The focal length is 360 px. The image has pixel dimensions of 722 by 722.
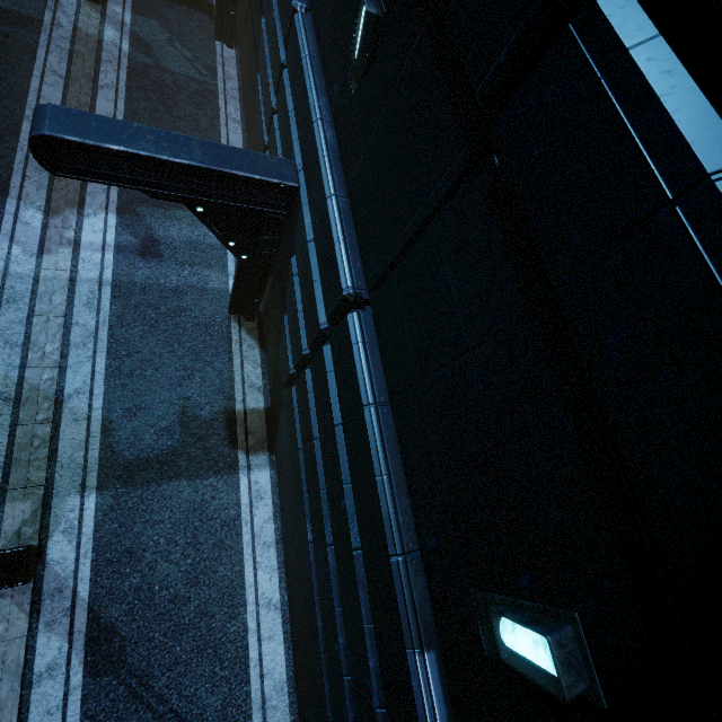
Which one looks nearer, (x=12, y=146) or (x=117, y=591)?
(x=117, y=591)

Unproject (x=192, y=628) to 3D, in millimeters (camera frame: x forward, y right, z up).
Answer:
(7207, -3367, -5349)

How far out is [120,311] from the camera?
8906 millimetres

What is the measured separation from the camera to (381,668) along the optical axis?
3.67m

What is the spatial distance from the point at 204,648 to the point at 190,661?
301 mm

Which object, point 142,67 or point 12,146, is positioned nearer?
point 12,146

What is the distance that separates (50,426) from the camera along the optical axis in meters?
7.49

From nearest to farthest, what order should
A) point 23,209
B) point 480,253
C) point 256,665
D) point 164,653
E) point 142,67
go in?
point 480,253
point 164,653
point 256,665
point 23,209
point 142,67

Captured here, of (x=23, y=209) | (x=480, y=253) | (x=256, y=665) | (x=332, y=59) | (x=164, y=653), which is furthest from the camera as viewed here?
(x=23, y=209)

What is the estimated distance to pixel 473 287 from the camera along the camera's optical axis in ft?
9.04

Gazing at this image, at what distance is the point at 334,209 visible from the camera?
4898mm

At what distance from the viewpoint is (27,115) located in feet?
32.3

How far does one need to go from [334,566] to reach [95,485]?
5679 mm

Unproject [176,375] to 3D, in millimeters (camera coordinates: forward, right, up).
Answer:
(8883, -4539, -347)

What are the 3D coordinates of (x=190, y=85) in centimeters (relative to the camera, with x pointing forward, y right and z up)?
(1267, -600, 968)

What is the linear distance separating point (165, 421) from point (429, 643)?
24.2ft

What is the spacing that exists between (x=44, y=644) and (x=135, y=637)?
1.41 metres

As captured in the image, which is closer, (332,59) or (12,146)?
(332,59)

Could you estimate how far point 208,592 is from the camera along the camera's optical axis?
752 centimetres

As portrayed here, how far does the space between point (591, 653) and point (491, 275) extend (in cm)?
231

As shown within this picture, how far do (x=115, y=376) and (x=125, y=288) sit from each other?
93.5 inches

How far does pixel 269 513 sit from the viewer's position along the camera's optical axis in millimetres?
8547

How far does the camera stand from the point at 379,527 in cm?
369
